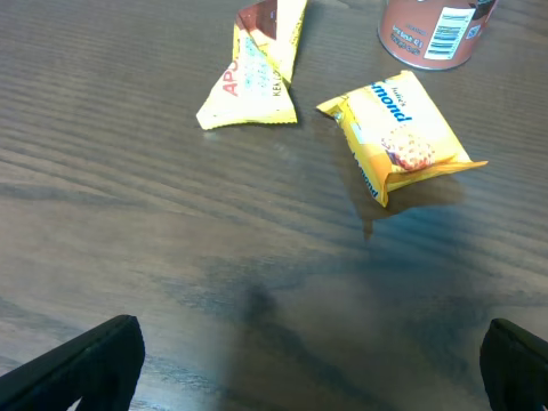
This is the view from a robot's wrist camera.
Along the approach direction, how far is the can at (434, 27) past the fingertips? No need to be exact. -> 17 centimetres
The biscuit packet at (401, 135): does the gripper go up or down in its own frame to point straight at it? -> Up
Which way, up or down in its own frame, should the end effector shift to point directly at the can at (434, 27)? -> Up
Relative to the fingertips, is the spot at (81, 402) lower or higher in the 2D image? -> Lower
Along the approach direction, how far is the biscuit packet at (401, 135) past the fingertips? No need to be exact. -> 12 centimetres
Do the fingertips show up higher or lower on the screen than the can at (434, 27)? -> Lower
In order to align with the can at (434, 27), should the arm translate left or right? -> Right
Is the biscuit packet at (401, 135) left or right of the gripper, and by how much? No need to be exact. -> 5 centimetres to the right
